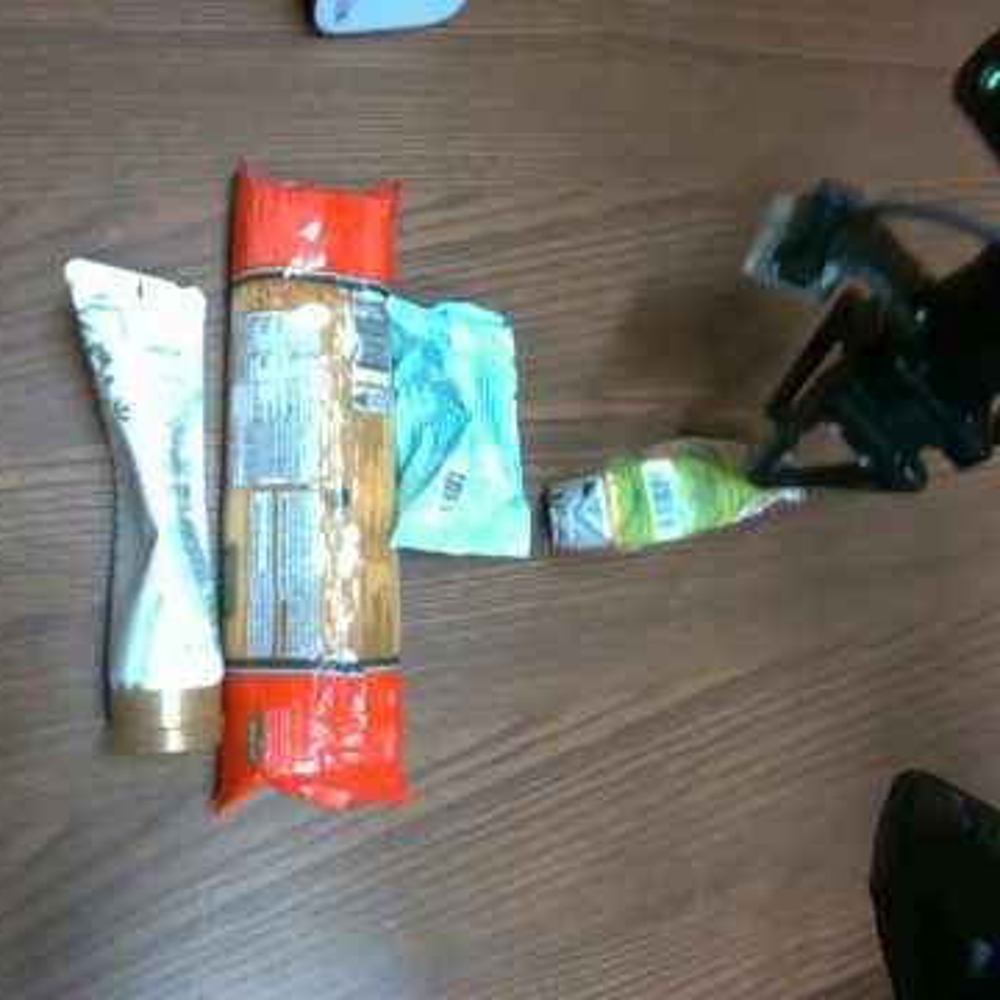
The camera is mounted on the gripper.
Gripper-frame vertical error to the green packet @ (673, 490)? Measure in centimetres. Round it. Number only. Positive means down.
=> 12
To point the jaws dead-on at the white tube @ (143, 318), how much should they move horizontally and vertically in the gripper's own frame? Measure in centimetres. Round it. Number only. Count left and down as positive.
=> 11, 3
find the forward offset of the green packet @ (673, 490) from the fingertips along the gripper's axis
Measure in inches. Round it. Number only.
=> 13
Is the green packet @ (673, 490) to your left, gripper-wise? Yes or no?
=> No.
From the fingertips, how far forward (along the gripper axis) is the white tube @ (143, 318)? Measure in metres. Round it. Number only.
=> 0.32
